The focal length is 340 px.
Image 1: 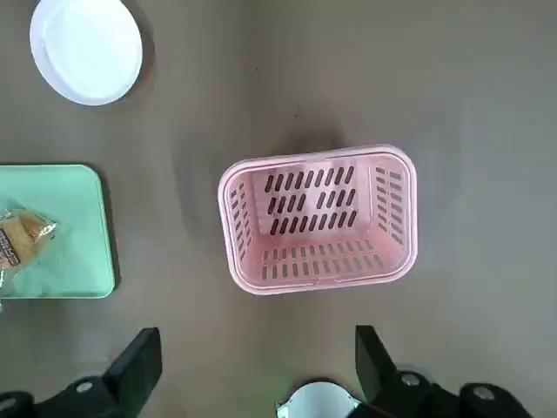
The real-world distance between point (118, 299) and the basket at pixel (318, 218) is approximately 17 inches.
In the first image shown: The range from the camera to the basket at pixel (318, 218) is 25 inches.
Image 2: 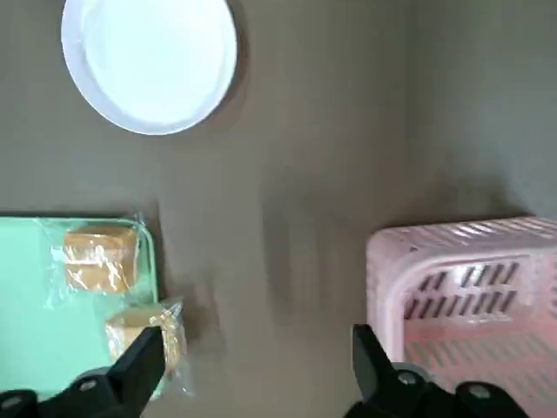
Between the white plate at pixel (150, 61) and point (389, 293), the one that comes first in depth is point (389, 293).
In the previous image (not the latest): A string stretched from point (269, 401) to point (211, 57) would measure 28 inches.
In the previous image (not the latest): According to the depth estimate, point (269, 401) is 29 inches from the camera.
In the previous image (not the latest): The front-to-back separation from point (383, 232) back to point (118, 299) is 4 inches.
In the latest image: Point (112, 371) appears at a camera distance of 4 inches.
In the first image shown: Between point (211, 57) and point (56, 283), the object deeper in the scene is point (56, 283).
